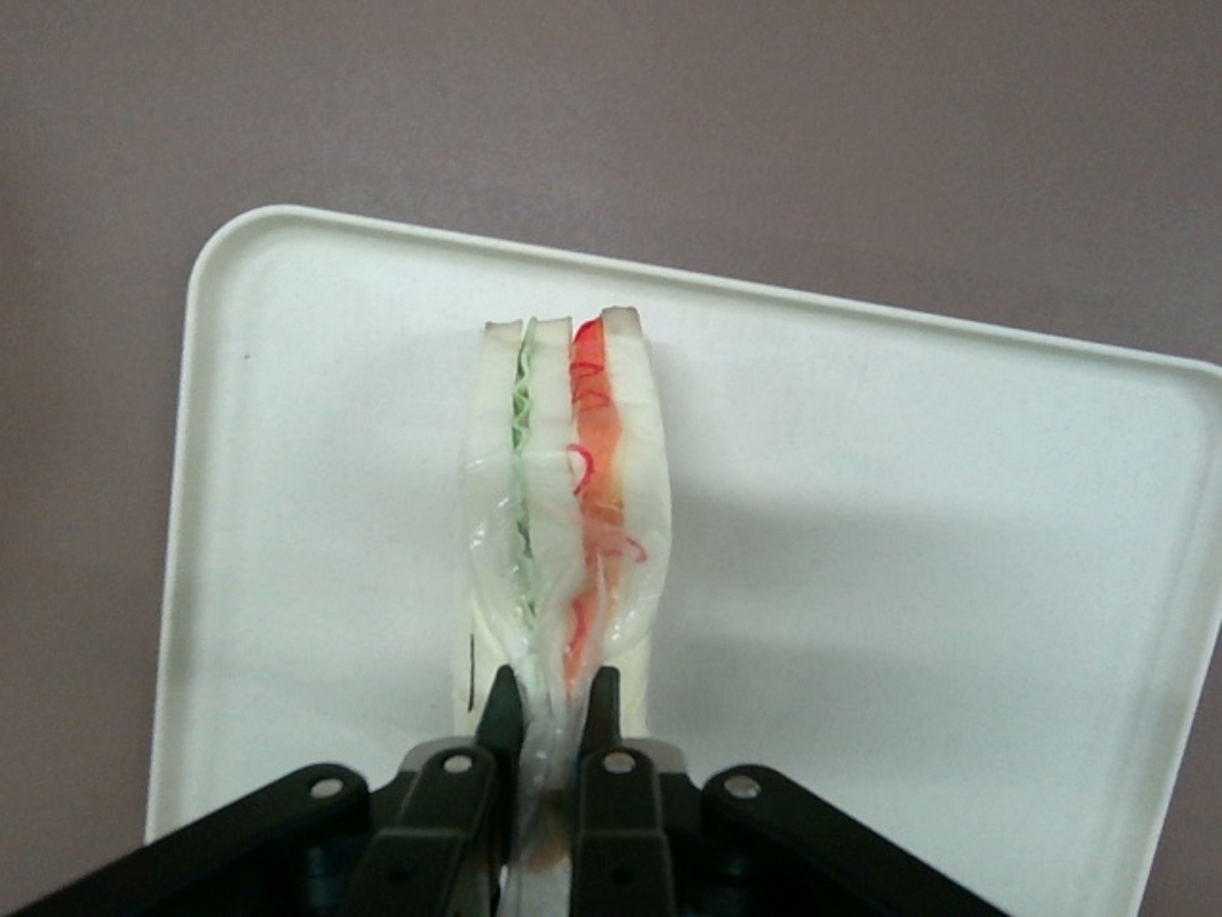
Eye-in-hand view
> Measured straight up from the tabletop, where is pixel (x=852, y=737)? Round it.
Its height is 0 in.
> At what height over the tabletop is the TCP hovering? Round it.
I'd estimate 4 in.
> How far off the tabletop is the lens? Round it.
The camera is at 11 in.
